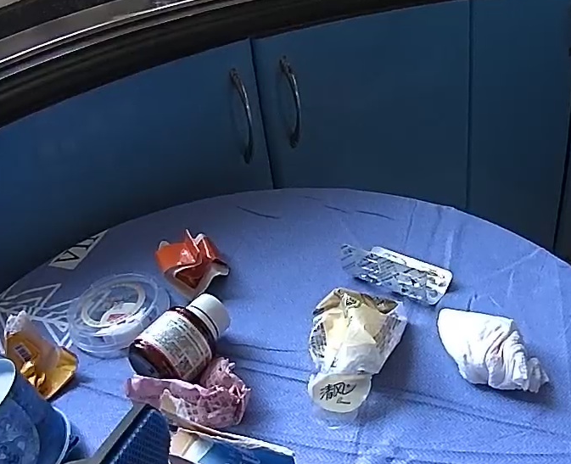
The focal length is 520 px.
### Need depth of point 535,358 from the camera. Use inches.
11.9

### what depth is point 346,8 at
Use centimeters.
60.7

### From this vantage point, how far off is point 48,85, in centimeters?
45.9

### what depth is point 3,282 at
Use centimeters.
50.7

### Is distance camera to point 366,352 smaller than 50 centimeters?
yes

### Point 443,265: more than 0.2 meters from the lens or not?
yes

